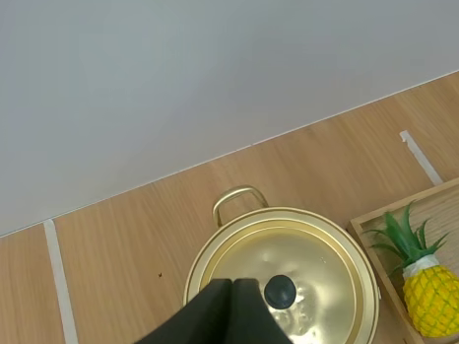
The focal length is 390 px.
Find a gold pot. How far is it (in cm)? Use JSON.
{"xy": [319, 289], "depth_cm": 34.2}
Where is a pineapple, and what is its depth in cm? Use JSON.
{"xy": [439, 304], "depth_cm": 34.1}
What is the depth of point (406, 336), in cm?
38.1
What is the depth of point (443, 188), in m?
0.437
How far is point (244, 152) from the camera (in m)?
0.494
